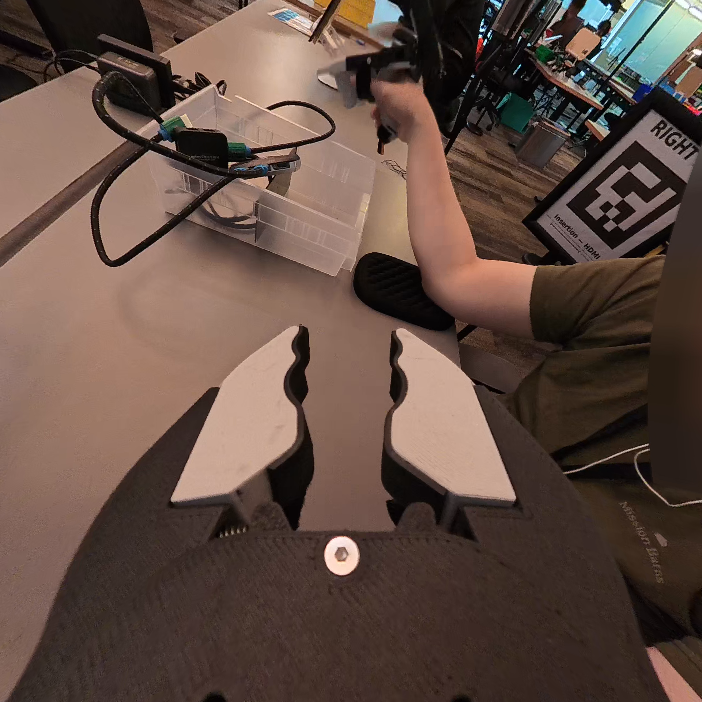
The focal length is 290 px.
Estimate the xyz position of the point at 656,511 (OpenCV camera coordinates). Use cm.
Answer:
(29.5, 15.5, 28.5)

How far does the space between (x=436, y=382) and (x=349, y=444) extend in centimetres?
26.6

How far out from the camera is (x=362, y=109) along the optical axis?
0.973 metres

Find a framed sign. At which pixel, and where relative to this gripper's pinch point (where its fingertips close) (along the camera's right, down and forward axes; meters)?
(623, 193), offset (0.590, -0.331, 0.494)

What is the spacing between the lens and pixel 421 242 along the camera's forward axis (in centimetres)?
46.4

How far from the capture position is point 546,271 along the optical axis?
0.397 meters

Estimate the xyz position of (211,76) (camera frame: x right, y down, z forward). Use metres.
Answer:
(-0.349, -0.687, 0.738)

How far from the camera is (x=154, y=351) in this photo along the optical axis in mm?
320

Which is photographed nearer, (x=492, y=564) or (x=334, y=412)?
(x=492, y=564)

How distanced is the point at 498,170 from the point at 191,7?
328.1 cm

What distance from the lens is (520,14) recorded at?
129.3 cm

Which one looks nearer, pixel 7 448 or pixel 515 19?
pixel 7 448

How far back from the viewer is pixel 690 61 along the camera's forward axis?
3.630m

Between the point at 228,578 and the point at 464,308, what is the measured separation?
46.7 cm

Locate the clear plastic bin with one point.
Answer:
(323,212)

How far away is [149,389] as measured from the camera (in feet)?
0.984

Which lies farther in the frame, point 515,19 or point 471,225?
point 471,225

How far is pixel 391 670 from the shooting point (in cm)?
3.9

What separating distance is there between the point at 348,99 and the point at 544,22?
4122mm

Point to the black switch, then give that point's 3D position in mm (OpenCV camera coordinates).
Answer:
(201, 148), at (-186, -253, 368)

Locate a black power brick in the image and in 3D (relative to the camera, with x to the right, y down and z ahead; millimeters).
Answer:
[132,75], at (-357, -451, 482)
